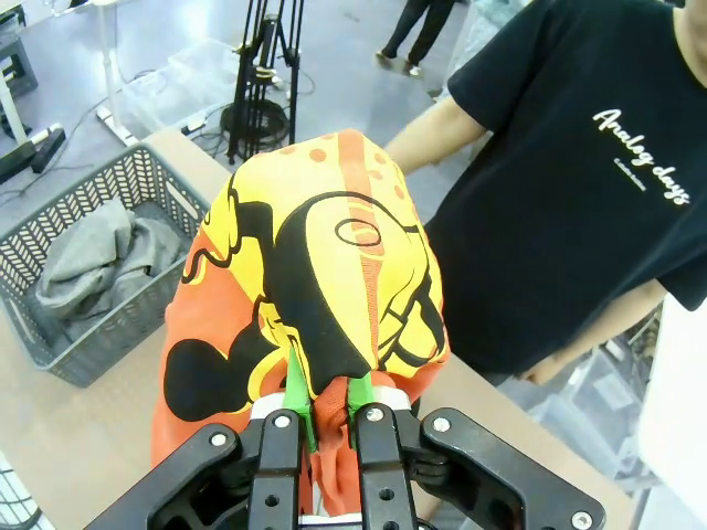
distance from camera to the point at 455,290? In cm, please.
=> approximately 64.4 centimeters
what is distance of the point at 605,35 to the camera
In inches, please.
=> approximately 12.1 inches
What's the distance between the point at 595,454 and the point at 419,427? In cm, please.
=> approximately 184.6 centimeters
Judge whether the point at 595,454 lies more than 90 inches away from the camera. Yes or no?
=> no
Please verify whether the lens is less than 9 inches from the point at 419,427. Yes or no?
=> yes
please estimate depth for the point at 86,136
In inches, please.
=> approximately 67.8 inches
